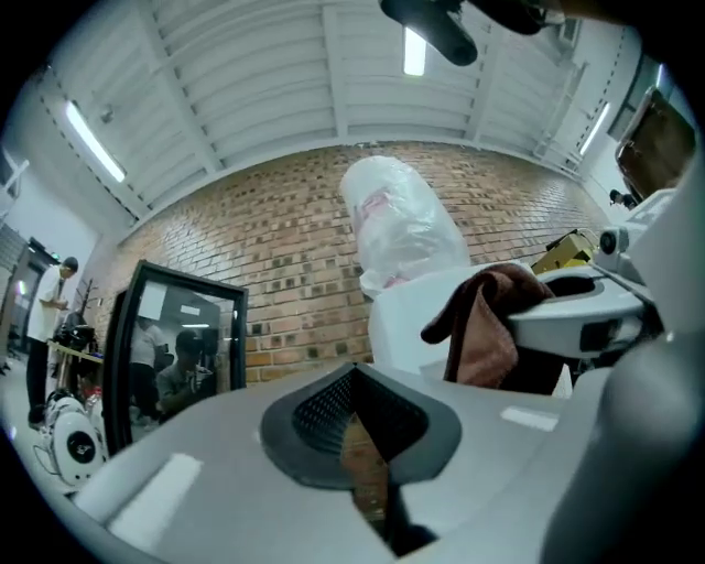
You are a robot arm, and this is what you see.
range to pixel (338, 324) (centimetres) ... 60.3
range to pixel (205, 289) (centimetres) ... 42.7
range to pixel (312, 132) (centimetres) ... 141.0
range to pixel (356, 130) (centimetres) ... 143.1
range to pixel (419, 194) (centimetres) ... 33.8
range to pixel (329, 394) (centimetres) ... 7.6
